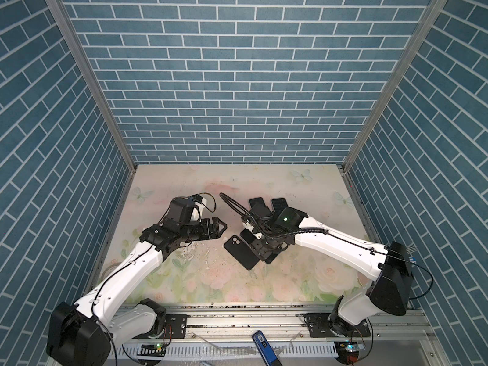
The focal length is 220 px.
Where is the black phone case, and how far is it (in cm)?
(242, 252), 92.6 cm
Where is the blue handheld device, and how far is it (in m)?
(267, 353), 0.692 m
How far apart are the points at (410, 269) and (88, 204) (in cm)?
102.9
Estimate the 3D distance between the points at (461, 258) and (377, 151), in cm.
52.4
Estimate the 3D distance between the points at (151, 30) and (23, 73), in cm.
40.7
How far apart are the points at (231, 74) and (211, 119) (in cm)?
22.4
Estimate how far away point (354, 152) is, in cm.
118.8
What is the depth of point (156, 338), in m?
0.719
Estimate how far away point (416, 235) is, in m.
0.802
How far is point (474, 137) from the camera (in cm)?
61.2
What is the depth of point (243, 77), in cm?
89.6
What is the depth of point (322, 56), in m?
0.843
